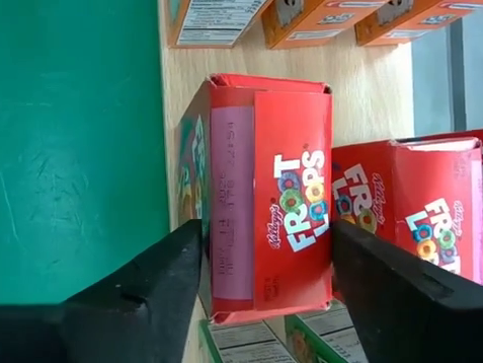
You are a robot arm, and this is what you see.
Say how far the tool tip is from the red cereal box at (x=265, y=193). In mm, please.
22 millimeters.
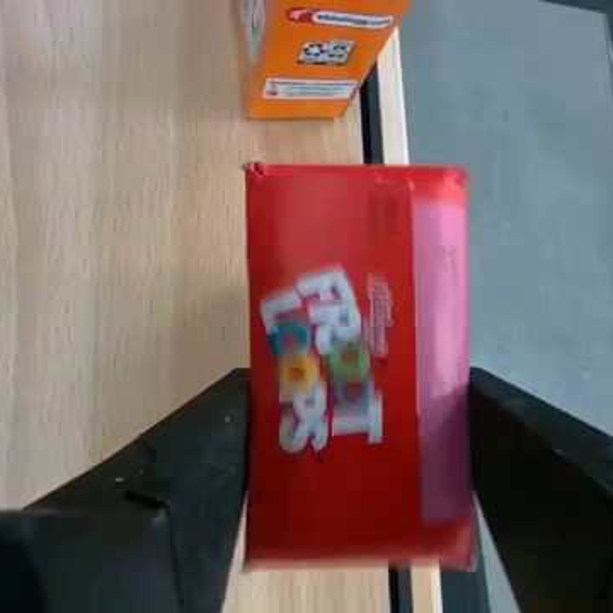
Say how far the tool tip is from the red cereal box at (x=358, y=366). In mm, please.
19 millimeters.
